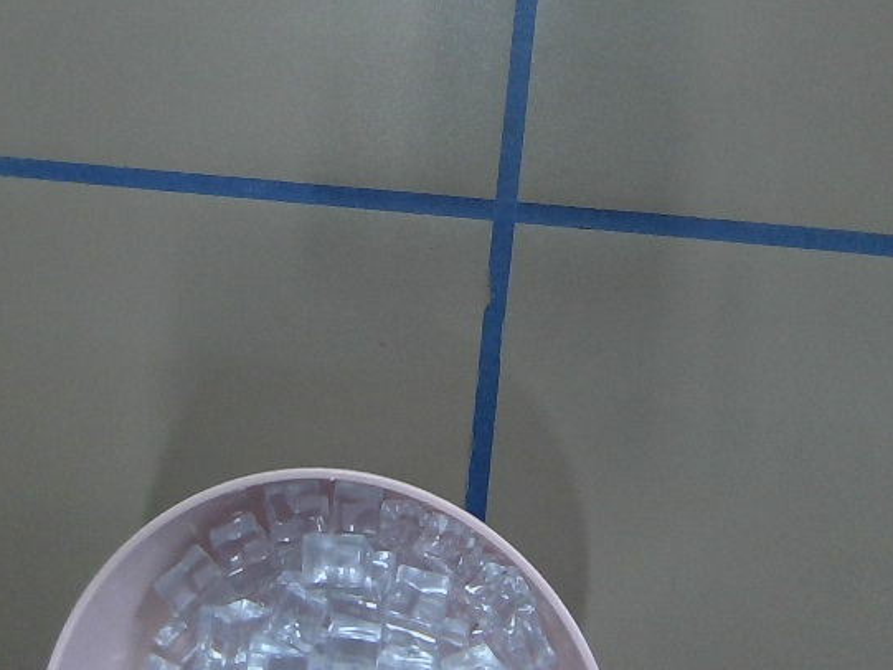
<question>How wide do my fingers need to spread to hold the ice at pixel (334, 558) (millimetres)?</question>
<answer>25 millimetres.</answer>
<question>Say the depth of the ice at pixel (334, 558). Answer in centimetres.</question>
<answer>28.9 centimetres.</answer>
